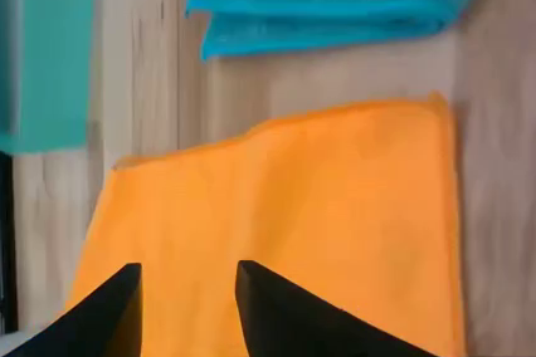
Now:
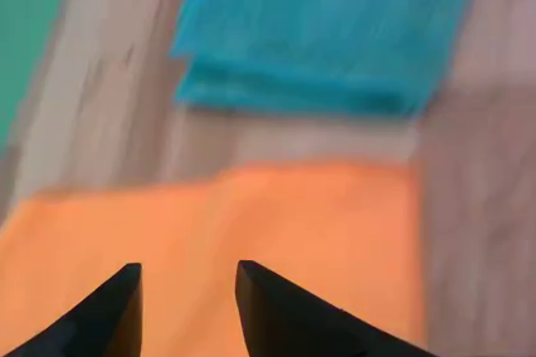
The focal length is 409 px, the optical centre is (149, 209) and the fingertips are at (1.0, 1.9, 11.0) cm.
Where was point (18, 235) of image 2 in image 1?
[110, 205]
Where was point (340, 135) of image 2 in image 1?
[367, 64]
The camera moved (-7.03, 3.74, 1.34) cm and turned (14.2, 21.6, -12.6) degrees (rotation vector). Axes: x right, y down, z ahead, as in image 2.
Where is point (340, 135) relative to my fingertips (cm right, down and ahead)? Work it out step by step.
In image 1: (367, 64)
Lens distortion: small
Corrected for the turn = (367, 64) rotated by (-14.2, -21.6, 12.6) degrees = (202, 208)
Disparity in x = 202 − 340 = -138 px
Pixels from centre = 202 − 149 = 53 px
Depth = (focal length × move right − pixels from centre × move ahead) ÷ disparity = (409 × (-7.03) − 53 × 1.34) ÷ (-138) = (-2875.27 − 71.02) ÷ (-138) = -2946.29 ÷ (-138) = 21.3 cm
Right of the camera = (x − centre x) × depth ÷ focal length = (340 − 149) × 21.3 ÷ 409 = 9.9 cm
Down from the camera = (y − centre y) × depth ÷ focal length = (135 − 209) × 21.3 ÷ 409 = -3.9 cm
From the fingertips = (right, down, depth) − fingertips = (9.9, -3.9, 21.3) − (1.0, 1.9, 11.0) = (8.9, -5.8, 10.3) cm
Between the fingers? no
